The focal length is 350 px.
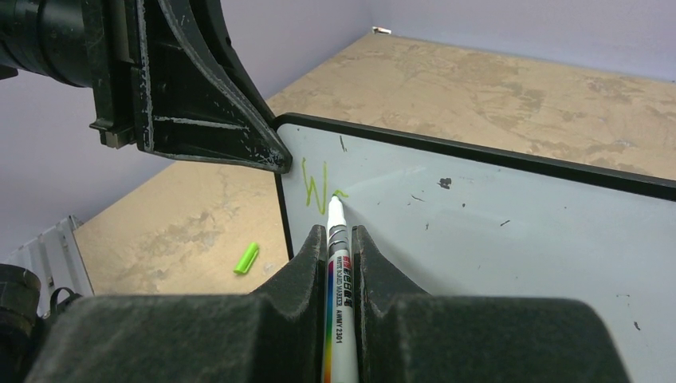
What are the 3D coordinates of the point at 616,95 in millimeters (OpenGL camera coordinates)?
(360, 134, -453)

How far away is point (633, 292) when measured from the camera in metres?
0.13

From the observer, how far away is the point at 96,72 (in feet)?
0.56

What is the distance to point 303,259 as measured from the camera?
0.367ft

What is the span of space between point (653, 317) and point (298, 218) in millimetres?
180

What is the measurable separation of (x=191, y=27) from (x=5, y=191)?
1.752 ft

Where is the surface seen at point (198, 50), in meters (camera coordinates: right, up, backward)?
(-0.075, 0.075, -0.177)

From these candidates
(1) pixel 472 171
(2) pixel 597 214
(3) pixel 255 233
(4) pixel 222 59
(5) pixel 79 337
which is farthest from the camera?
(3) pixel 255 233

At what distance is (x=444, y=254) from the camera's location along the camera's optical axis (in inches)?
6.90

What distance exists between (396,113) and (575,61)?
296 mm

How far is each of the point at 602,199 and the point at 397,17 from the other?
74.2 cm

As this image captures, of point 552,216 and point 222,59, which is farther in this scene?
point 222,59

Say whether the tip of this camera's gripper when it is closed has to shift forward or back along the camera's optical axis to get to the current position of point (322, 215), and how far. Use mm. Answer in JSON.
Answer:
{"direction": "forward", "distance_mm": 68}

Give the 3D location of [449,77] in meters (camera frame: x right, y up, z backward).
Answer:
(0.176, 0.199, -0.579)

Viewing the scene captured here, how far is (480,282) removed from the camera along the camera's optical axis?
0.17 m

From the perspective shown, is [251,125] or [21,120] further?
[21,120]

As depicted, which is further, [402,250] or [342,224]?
[402,250]

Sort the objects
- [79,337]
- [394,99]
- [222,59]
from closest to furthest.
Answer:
[79,337], [222,59], [394,99]

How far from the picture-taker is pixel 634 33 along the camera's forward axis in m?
0.47

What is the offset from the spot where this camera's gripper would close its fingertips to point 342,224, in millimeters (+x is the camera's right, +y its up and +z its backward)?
(1, 13, -13)

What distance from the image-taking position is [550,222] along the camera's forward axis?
13.8cm

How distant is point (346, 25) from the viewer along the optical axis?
77.3 centimetres

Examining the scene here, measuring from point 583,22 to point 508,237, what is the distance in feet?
1.74

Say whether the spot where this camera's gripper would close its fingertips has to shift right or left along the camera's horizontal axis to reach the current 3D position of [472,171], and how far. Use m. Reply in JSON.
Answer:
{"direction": "right", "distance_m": 0.057}

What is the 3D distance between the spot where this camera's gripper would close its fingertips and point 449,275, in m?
0.07

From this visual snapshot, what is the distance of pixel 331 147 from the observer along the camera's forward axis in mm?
189

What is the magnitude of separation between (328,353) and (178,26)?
0.545ft
